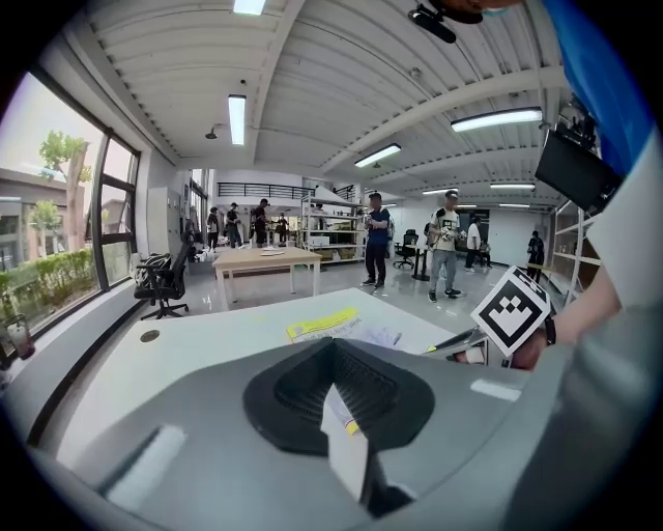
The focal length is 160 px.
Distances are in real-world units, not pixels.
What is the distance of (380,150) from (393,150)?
22.5 cm

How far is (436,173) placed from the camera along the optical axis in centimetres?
369.2

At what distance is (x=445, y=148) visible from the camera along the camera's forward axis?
7.890ft

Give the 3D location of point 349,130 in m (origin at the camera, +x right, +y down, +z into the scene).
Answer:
(0.366, -2.412, 2.341)

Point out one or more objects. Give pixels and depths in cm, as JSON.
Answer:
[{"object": "wooden table", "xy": [263, 259], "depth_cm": 133.0}]

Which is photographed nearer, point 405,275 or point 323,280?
point 323,280

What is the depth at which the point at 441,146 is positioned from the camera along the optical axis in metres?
2.382

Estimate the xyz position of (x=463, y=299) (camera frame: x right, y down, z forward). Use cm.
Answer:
(243.4, 66.9, 229.4)

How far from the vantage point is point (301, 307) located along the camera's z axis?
1.589 ft

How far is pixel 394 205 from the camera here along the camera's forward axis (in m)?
5.594

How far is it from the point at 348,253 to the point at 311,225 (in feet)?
4.584

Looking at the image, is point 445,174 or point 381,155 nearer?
point 381,155

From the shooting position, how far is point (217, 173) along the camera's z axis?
14.219 ft

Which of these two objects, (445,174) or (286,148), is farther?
(445,174)

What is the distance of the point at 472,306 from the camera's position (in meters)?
2.016

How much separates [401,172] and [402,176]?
0.134m

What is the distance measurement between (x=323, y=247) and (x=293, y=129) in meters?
2.733

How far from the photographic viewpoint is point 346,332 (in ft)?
1.123
